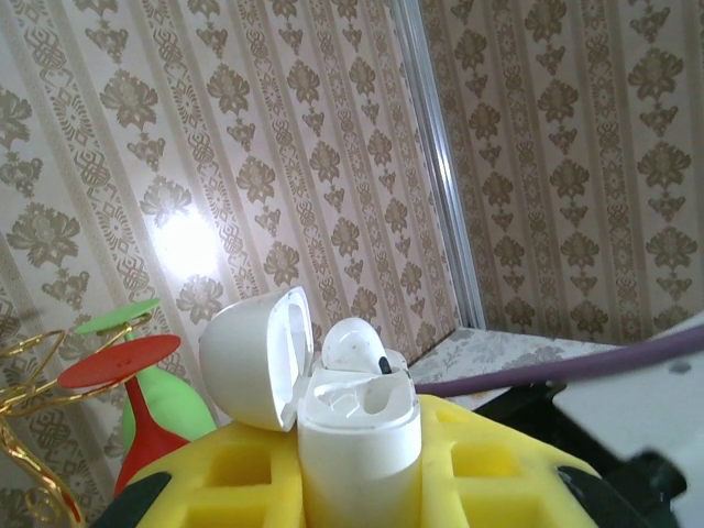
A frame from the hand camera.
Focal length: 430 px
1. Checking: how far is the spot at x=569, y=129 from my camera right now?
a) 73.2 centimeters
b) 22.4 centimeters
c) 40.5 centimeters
a
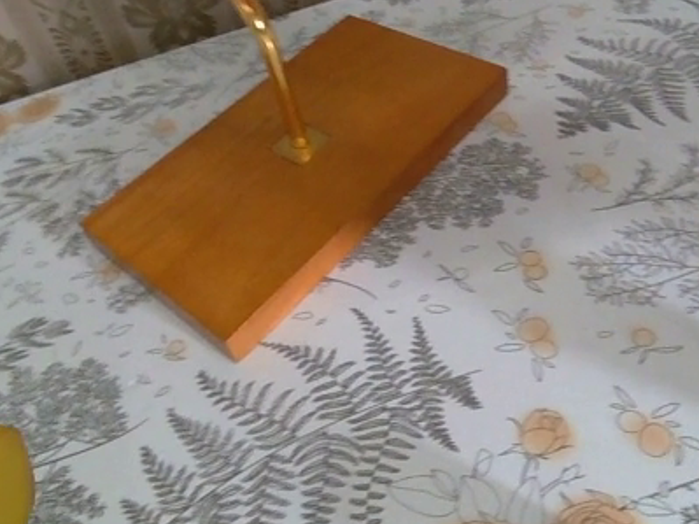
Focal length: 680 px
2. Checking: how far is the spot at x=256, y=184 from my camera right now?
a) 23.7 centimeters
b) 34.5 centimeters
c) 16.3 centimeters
b
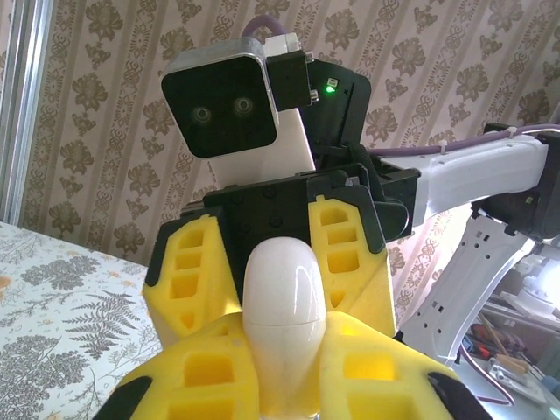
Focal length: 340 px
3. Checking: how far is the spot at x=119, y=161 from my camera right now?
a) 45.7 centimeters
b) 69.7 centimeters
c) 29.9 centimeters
b
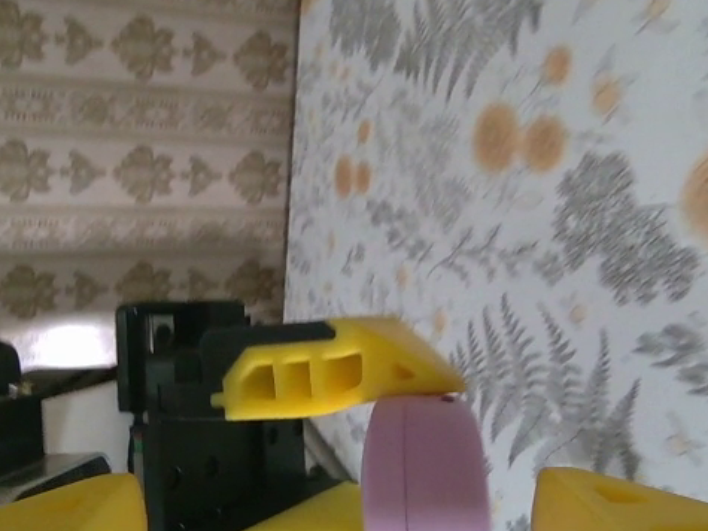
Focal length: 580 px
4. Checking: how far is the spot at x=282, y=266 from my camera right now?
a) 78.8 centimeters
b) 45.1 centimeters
a
